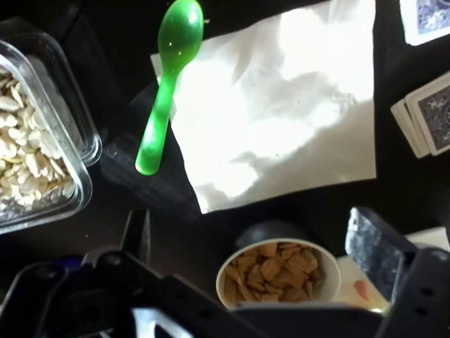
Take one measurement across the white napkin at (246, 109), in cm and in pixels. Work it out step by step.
Physical span: about 16.8 cm
Opposite edges: (171, 126), (373, 82)
Apparent span = sqrt((373 - 171)^2 + (126 - 82)^2) = 207 px
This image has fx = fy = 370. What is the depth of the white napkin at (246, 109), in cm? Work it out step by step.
Distance = focal length * physical span / apparent span = 370 * 16.8 / 207 = 30.0 cm
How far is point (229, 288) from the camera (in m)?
0.358
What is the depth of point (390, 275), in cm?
13.0
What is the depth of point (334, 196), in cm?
36.1
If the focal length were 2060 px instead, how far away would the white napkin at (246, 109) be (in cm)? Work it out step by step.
Distance = focal length * physical span / apparent span = 2060 * 16.8 / 207 = 167.2 cm
